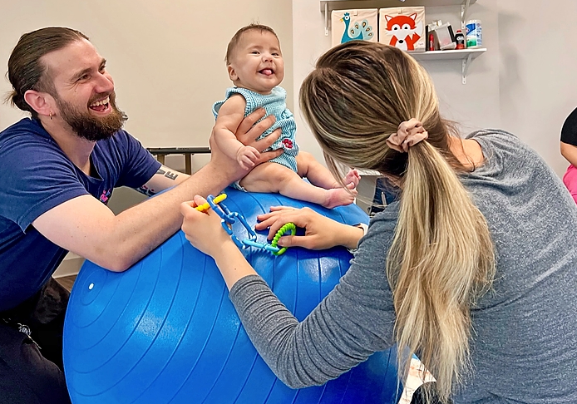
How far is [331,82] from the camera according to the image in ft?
2.76

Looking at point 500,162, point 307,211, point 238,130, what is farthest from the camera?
point 238,130

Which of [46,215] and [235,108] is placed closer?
[46,215]

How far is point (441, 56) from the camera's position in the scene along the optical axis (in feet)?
12.5

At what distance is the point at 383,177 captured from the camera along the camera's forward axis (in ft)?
3.39

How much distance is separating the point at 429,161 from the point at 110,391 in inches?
31.0

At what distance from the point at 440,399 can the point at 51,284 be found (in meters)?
1.37

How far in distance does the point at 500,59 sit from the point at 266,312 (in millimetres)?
3720

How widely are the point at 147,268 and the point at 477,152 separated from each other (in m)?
0.71

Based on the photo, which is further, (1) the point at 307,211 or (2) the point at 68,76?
(2) the point at 68,76

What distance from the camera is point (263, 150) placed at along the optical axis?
1.30 meters

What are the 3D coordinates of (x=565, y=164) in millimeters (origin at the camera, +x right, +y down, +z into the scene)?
(2189, -299, 3815)

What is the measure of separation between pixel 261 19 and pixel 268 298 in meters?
3.75

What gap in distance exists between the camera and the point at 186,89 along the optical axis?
392 cm

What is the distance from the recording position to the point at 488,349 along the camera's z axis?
0.80m

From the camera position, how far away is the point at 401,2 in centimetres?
369

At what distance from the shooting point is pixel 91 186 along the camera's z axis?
144cm

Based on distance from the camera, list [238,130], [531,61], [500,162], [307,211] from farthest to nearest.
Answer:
1. [531,61]
2. [238,130]
3. [307,211]
4. [500,162]

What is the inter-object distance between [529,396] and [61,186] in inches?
42.0

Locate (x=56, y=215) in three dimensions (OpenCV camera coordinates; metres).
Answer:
(-0.54, 0.03, 1.13)

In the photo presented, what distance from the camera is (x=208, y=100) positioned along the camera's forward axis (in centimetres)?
406

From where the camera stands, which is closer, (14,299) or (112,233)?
(112,233)

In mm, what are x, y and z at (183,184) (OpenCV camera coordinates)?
(-264, -43, 1214)
